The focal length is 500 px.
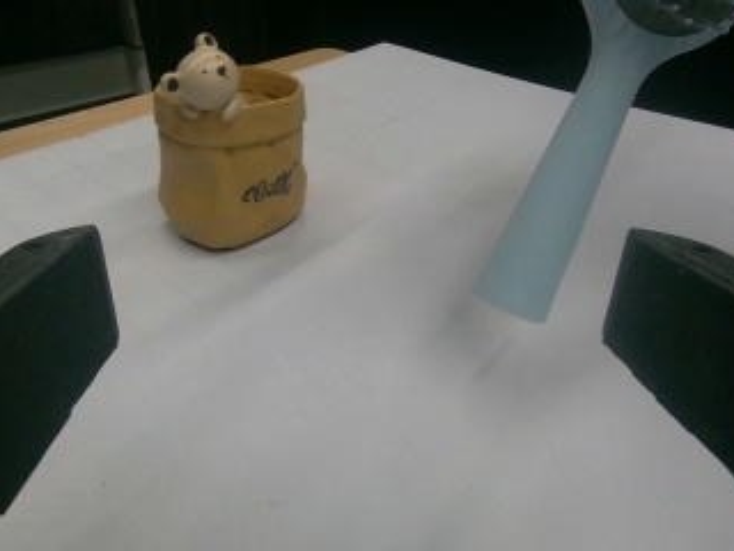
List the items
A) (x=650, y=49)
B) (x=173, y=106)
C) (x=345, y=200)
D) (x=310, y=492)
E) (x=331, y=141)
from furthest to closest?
(x=331, y=141) > (x=345, y=200) > (x=173, y=106) > (x=650, y=49) > (x=310, y=492)

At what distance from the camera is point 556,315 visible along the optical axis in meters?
0.25

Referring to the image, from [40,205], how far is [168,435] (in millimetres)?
197

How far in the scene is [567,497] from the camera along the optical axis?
177mm

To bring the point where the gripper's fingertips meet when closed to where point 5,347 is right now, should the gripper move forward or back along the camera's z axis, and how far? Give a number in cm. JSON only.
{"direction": "back", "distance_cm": 4.9}

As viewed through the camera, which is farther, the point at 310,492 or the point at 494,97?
the point at 494,97

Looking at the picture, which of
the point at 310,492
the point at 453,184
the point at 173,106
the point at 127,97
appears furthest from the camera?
the point at 127,97

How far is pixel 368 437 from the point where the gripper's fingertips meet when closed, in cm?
10.3

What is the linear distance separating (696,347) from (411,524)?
0.12 metres

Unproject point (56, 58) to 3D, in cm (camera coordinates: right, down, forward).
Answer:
(-96.7, -67.4, 148.1)

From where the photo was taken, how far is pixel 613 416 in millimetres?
207

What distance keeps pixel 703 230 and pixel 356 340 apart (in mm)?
251

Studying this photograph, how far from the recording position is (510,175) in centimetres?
37.2

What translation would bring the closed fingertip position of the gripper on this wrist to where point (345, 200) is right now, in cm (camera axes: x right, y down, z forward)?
(-1.3, -4.4, 21.7)

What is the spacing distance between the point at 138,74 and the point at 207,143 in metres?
1.69

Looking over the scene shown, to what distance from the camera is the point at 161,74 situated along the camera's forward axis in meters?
1.69

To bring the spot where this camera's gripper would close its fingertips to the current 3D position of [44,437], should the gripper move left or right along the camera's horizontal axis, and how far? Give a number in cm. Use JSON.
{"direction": "left", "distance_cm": 4.3}

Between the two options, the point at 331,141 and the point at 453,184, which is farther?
the point at 331,141

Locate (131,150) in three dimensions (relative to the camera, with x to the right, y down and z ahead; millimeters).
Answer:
(-174, -93, 358)

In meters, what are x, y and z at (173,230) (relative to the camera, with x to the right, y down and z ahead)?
(-0.113, -0.026, 0.282)

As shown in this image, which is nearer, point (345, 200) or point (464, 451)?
point (464, 451)

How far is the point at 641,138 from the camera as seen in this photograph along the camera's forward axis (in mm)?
450

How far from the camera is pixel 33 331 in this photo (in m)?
0.06

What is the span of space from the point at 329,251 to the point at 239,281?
54 millimetres

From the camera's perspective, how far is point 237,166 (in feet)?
0.80

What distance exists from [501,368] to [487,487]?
0.06 m

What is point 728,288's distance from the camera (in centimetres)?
7.1
